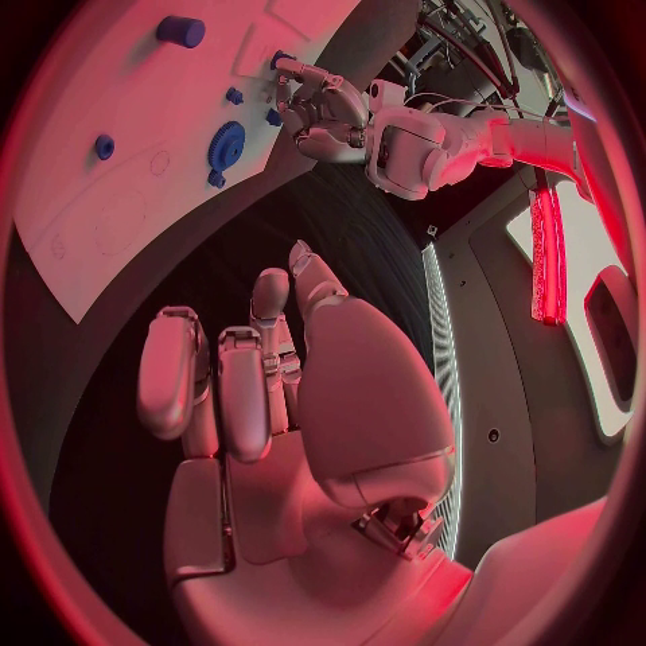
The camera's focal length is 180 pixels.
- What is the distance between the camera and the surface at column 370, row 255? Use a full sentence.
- The z-distance from the camera to the surface at column 370, row 255 is 1.38 m.
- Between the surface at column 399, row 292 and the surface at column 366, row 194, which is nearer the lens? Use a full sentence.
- The nearer to the camera, of the surface at column 366, row 194 and the surface at column 399, row 292, is the surface at column 399, row 292.
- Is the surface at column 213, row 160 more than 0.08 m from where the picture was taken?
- yep
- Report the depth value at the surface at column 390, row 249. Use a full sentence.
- Measured from the camera, the surface at column 390, row 249 is 1.74 m away.
